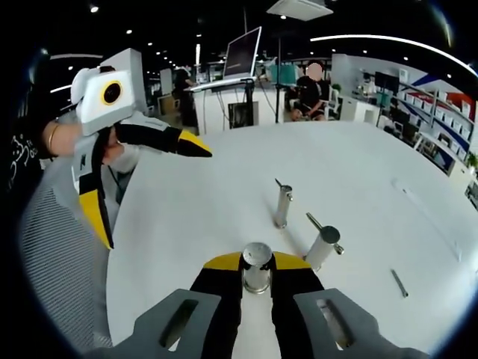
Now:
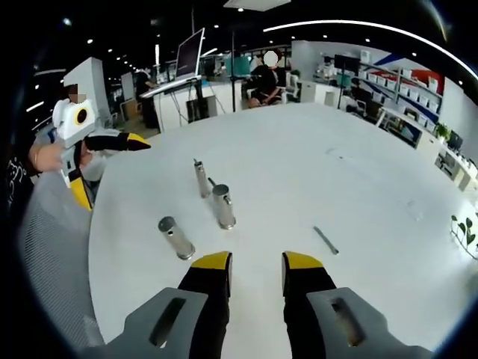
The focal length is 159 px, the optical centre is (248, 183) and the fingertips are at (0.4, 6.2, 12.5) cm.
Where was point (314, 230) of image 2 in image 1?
[391, 273]
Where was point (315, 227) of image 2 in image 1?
[392, 271]
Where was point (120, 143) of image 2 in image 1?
[166, 141]
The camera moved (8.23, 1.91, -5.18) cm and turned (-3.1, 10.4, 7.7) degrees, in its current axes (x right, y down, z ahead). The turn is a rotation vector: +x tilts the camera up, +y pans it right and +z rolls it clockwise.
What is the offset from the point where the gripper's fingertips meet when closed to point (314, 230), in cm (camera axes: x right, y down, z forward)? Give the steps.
Match in image 1: (391, 273)
Lens distortion: too large to triangulate
Depth by eye ≈ 20.4 cm
Right of the camera ≈ 9.3 cm
Down from the camera ≈ 6.7 cm
Offset = (right, down, depth) - fingertips = (9.3, 6.7, 20.4) - (0.4, 6.2, 12.5) = (8.9, 0.5, 7.9) cm
Would the fingertips close on that exact spot? no
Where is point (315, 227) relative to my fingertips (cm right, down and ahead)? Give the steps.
Match in image 1: (392, 271)
Lens distortion: too large to triangulate
Depth by eye ≈ 20.7 cm
Right of the camera ≈ 9.6 cm
Down from the camera ≈ 6.4 cm
Offset = (right, down, depth) - fingertips = (9.6, 6.4, 20.7) - (0.4, 6.2, 12.5) = (9.2, 0.2, 8.2) cm
Would the fingertips close on that exact spot? no
